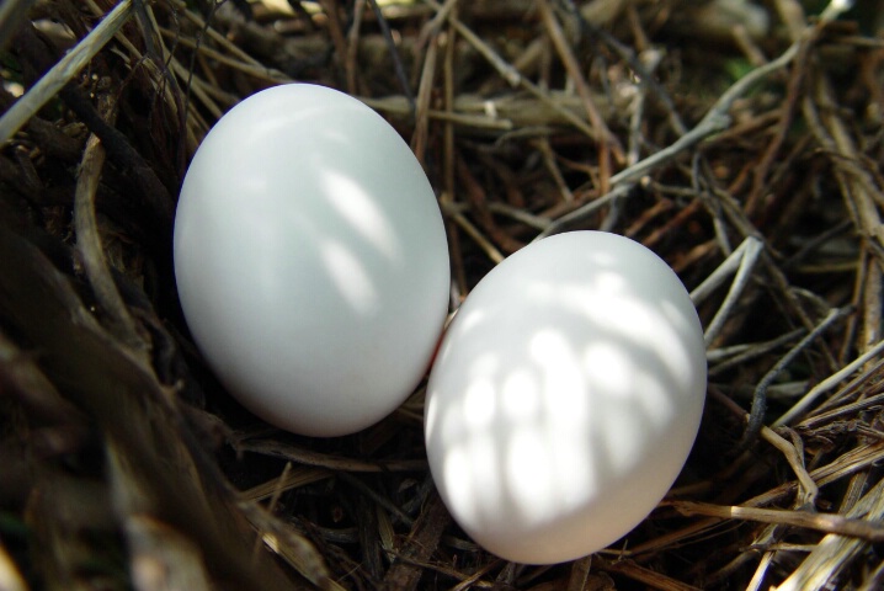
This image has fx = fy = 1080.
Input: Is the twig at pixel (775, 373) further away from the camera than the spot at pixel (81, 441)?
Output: yes
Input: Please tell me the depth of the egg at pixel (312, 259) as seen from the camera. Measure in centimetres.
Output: 9.2 cm
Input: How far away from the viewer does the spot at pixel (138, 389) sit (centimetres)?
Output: 8.6 cm
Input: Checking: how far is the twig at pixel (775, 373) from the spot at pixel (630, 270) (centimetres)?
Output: 2.1 cm
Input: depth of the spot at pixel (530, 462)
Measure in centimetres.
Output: 9.0 cm
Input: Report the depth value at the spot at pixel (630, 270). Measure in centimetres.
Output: 9.6 cm
